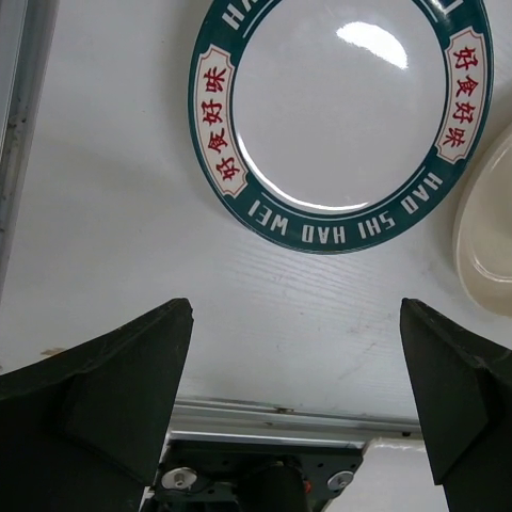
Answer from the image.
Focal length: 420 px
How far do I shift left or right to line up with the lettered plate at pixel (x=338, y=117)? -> 2.4 cm right
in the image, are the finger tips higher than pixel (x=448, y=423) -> yes
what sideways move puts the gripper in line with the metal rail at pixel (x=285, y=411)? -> 1.5 cm left
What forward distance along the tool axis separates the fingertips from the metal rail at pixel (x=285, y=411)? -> 4.9 cm
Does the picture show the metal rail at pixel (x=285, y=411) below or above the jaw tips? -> below
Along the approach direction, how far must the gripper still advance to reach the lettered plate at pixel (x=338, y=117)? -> 14.0 cm
